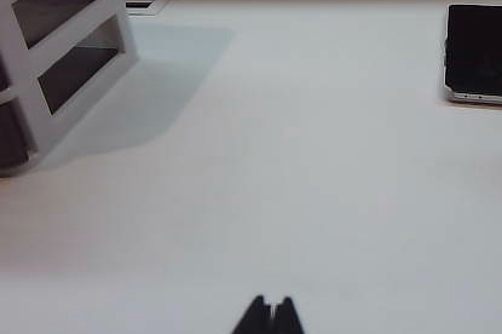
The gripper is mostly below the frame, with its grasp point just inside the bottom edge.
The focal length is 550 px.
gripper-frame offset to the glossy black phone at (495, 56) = 0.138 meters right / 0.116 meters down / 0.340 meters forward
